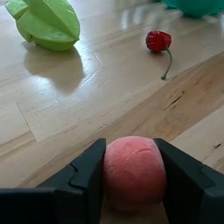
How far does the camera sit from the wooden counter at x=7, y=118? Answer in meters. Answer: Looks like 0.133 meters.
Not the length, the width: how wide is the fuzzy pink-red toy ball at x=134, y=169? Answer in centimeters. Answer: 2.6 centimeters
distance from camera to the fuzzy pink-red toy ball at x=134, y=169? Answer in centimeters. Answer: About 8.0 centimeters.
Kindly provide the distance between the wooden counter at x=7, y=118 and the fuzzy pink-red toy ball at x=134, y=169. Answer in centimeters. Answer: About 9.7 centimeters.
